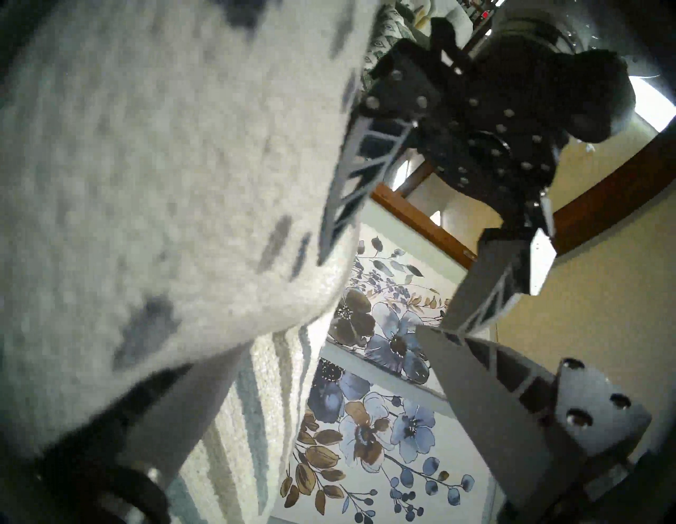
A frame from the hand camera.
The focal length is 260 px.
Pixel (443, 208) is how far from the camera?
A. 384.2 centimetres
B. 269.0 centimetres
A
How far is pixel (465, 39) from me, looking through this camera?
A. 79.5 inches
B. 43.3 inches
A
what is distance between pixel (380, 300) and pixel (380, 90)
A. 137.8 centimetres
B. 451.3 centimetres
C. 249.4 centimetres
A
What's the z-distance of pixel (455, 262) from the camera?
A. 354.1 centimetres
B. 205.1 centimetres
B
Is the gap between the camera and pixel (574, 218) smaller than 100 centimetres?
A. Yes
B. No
B
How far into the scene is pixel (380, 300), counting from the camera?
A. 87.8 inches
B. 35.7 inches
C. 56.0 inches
C
